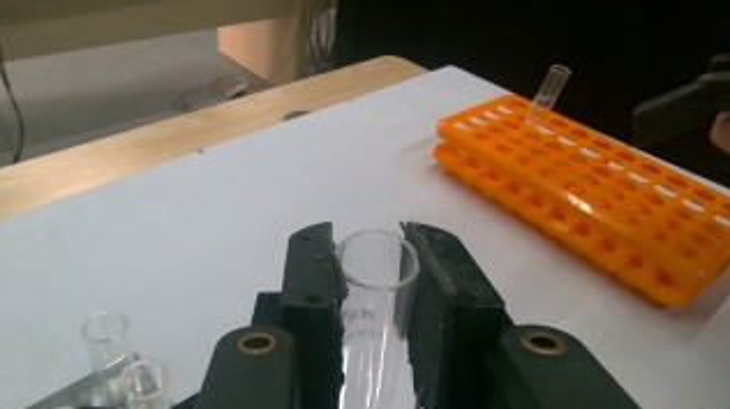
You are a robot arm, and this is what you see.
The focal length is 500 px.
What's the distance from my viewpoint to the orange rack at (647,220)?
Estimated at 36.8 centimetres.
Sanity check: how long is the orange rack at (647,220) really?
Somewhere around 23.8 centimetres.
